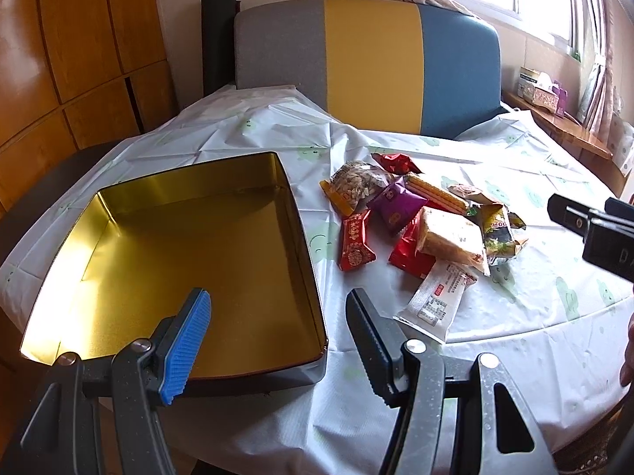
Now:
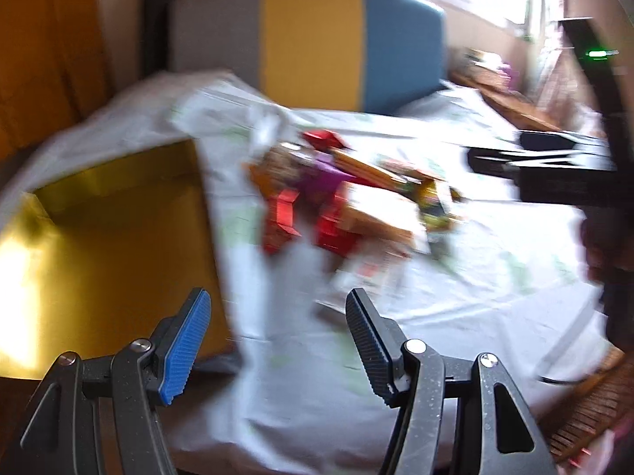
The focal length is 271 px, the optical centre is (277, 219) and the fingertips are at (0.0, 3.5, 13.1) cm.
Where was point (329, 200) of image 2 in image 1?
[403, 221]
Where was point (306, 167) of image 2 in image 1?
[380, 188]
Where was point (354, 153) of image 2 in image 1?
[422, 175]
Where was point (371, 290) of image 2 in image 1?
[441, 309]
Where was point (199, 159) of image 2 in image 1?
[279, 173]
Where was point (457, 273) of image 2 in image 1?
[515, 296]
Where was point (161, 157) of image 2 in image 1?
[239, 168]
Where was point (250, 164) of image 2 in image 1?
[323, 181]
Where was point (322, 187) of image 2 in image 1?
[396, 208]
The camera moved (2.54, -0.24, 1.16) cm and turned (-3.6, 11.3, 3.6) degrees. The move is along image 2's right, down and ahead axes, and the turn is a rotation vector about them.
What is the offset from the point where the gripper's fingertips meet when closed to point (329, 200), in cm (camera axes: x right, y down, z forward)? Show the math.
Match in image 1: (403, 221)
Lens distortion: too large to triangulate
Depth ≈ 26.9 cm
Right of the camera = (x - centre x) · depth / focal length = (329 - 277) · 26.9 / 271 = 5.2 cm
Down from the camera = (y - centre y) · depth / focal length = (200 - 219) · 26.9 / 271 = -1.9 cm
Offset = (right, down, depth) - fingertips = (5.2, -1.9, 26.9) - (0.0, 3.5, 13.1) = (5.2, -5.4, 13.8) cm
Between the fingers? no
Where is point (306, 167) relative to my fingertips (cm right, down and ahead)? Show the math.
Match in image 1: (380, 188)
Lens distortion: too large to triangulate
Depth ≈ 31.8 cm
Right of the camera = (x - centre x) · depth / focal length = (306 - 277) · 31.8 / 271 = 3.4 cm
Down from the camera = (y - centre y) · depth / focal length = (167 - 219) · 31.8 / 271 = -6.1 cm
Offset = (right, down, depth) - fingertips = (3.4, -6.1, 31.8) - (0.0, 3.5, 13.1) = (3.4, -9.6, 18.7) cm
Between the fingers? no
